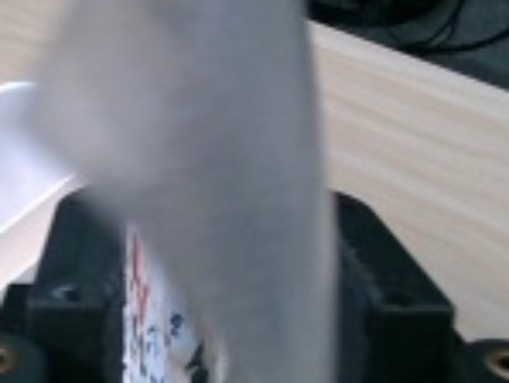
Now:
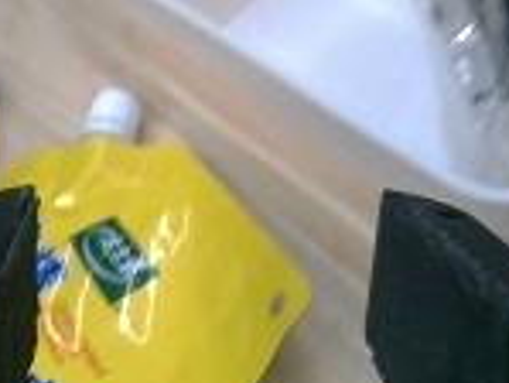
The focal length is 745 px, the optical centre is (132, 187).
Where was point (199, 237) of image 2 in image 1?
out of view
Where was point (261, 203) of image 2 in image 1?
out of view
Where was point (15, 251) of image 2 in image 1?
on the gripper
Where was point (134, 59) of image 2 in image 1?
out of view
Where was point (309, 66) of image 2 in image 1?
out of view
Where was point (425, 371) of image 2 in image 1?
on the gripper
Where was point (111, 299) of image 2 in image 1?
out of view
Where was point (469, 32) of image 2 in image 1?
out of view
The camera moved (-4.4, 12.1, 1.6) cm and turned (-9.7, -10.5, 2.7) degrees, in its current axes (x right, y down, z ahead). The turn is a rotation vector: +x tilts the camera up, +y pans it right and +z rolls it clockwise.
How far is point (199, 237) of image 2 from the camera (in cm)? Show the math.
In image 1: out of view, so can't triangulate
Estimated depth: about 23.5 cm
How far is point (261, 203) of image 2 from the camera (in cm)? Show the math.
In image 1: out of view, so can't triangulate
Estimated depth: about 25.7 cm
